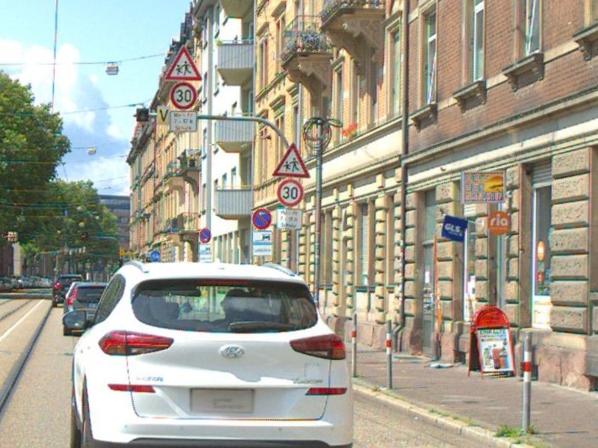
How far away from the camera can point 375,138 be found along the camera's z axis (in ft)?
109

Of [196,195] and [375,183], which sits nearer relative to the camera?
[375,183]

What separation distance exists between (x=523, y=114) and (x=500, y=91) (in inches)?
70.8

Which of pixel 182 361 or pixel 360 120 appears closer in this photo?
pixel 182 361

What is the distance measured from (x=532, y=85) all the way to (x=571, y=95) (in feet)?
7.82

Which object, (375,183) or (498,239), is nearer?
(498,239)

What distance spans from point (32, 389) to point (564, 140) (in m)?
8.64

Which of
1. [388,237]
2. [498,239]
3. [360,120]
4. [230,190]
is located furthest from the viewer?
[230,190]

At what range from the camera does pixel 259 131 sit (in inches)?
2079

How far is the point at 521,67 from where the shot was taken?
2245 cm

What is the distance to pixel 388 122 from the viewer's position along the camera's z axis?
31.5 metres

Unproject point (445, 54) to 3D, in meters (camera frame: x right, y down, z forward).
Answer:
(2.84, -3.16, 27.46)

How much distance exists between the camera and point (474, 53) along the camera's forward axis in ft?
85.2

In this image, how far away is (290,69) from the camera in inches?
1592

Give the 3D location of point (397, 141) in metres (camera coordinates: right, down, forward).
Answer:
(2.17, -1.77, 31.07)

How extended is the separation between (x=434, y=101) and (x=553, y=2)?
6.41 meters

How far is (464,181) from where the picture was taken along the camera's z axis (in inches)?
898

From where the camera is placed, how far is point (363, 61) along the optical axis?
3450 centimetres

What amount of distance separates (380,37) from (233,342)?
81.3 ft

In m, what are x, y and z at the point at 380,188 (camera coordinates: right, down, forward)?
(1.88, -0.80, 32.52)

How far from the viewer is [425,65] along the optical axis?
95.8 feet

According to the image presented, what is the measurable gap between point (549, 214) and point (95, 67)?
29267 mm

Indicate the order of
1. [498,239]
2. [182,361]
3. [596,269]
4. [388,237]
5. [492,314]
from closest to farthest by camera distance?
[182,361] → [596,269] → [492,314] → [498,239] → [388,237]
